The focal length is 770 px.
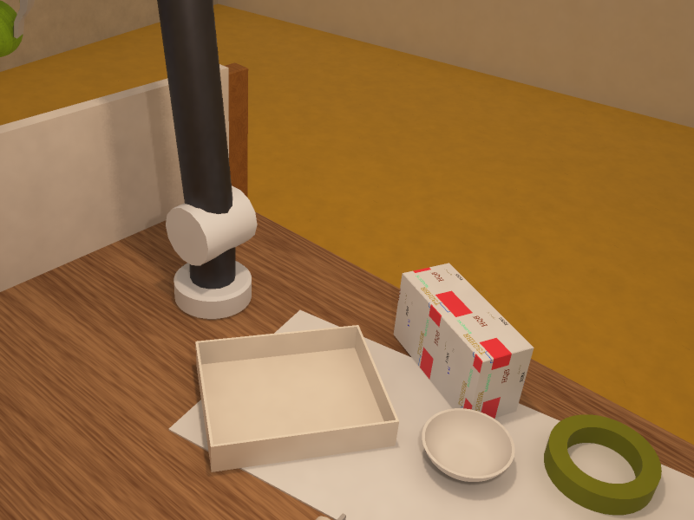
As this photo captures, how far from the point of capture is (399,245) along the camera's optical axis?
230.7 cm

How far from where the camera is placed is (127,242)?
109.4cm

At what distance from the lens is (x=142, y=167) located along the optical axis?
1074mm

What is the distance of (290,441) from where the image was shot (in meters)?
0.764

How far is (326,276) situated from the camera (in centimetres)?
106.2

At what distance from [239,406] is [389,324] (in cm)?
24.0

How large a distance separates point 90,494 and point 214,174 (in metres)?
0.367

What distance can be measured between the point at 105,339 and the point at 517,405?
1.599ft

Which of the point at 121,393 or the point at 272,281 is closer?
the point at 121,393

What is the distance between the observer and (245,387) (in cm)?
85.9

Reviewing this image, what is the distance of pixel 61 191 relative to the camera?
984mm

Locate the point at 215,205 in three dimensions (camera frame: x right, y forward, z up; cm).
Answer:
(-15.4, 89.8, 6.3)

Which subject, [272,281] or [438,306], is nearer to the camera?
[438,306]

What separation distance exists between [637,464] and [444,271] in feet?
0.974

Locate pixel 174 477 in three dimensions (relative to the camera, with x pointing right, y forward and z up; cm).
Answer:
(-16.9, 75.4, -21.4)

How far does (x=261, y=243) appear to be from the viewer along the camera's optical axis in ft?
3.672

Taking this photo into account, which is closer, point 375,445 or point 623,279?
point 375,445
